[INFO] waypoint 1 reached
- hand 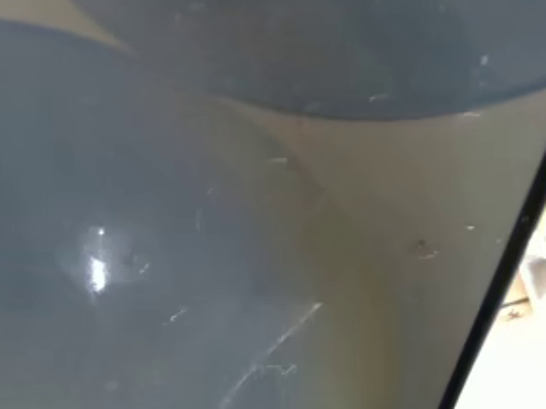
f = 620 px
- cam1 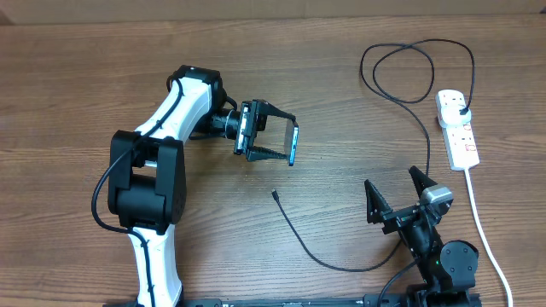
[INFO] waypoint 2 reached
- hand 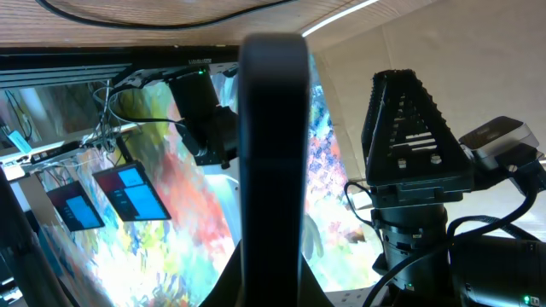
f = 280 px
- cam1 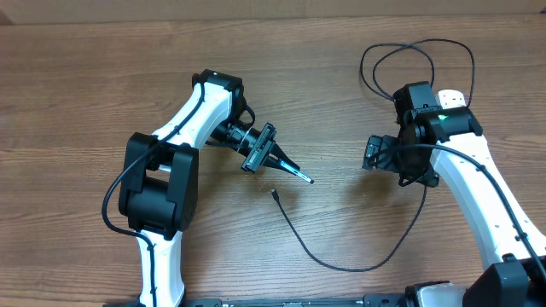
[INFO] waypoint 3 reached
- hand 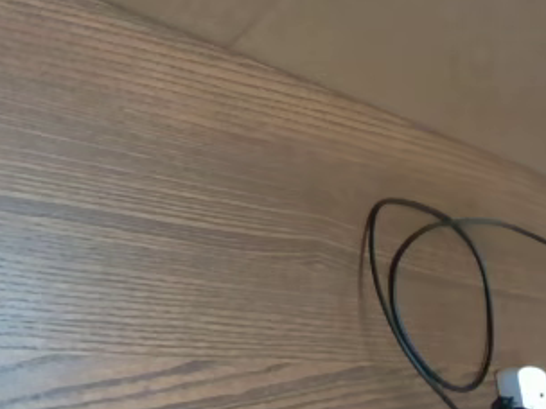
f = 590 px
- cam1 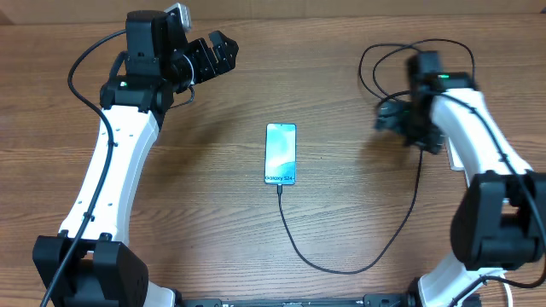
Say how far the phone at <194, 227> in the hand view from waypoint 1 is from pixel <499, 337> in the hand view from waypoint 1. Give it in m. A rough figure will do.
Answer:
Looks like 1.11 metres.
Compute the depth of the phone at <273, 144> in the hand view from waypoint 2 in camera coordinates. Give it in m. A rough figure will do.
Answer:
0.05 metres, roughly.
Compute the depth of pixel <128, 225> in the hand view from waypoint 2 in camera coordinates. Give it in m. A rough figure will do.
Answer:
I'd say 2.06 metres.
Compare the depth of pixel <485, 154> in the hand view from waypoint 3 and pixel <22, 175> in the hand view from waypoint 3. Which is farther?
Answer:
Pixel <485, 154> in the hand view from waypoint 3 is farther.
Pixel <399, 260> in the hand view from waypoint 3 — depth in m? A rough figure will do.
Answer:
About 0.56 metres from the camera.
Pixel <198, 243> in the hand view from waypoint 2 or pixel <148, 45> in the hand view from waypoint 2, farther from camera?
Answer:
Pixel <198, 243> in the hand view from waypoint 2, I'd say.
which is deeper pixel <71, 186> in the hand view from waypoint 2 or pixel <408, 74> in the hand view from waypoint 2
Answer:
That's pixel <71, 186> in the hand view from waypoint 2.
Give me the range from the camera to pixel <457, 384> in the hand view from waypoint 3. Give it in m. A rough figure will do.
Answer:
Approximately 0.56 metres.
